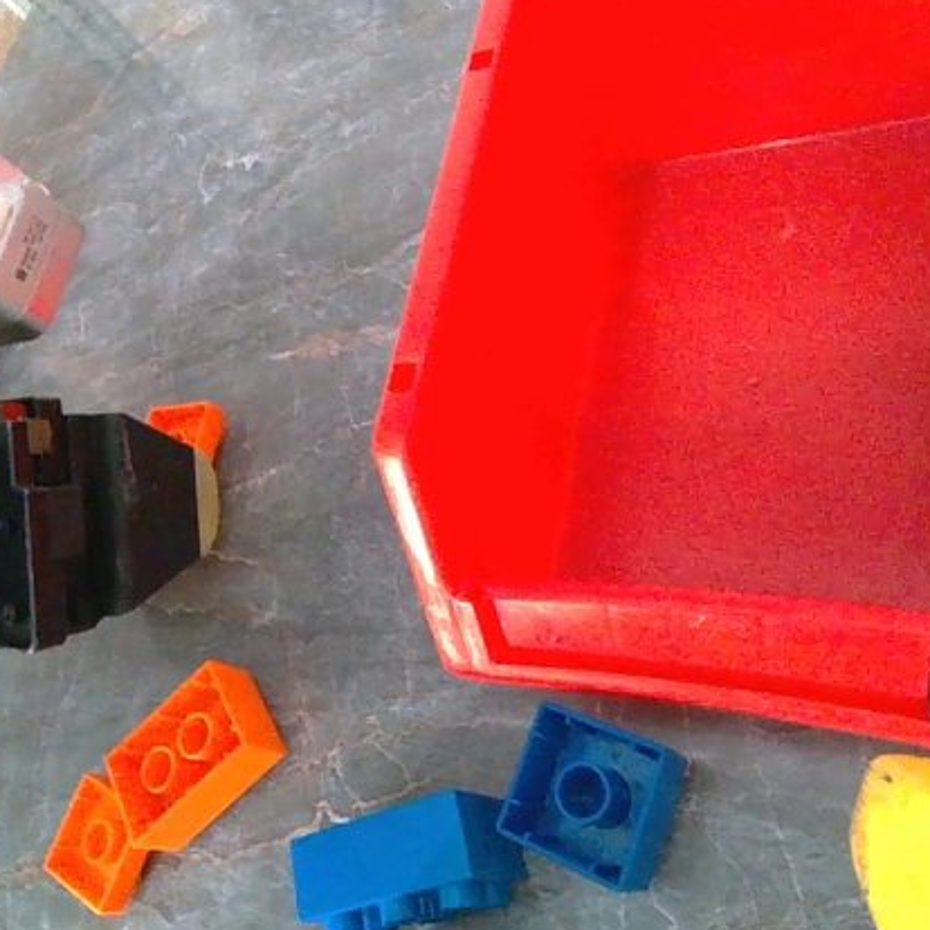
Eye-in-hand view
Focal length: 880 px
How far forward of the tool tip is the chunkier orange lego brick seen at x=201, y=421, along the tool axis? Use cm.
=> 24 centimeters
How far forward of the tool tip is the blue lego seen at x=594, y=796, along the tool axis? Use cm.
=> 8 centimeters
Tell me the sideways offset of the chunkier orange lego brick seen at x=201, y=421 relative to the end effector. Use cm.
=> 8 centimeters left
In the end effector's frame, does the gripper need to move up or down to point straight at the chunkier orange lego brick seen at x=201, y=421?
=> down
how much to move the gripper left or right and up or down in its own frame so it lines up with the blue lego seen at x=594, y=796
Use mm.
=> 42 millimeters right and 83 millimeters down
